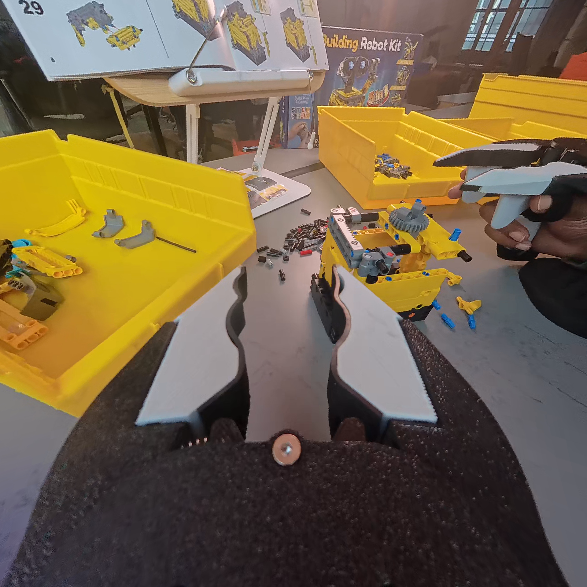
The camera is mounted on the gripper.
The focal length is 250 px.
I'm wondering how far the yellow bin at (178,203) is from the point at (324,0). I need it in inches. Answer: Approximately 23.6 inches.
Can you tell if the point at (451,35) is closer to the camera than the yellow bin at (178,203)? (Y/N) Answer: N
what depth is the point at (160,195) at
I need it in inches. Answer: Somewhere near 11.3 inches.
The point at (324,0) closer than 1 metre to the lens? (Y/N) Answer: Y
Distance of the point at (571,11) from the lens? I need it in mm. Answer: Around 3283 millimetres.
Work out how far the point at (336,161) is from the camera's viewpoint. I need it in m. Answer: Close to 0.486 metres.
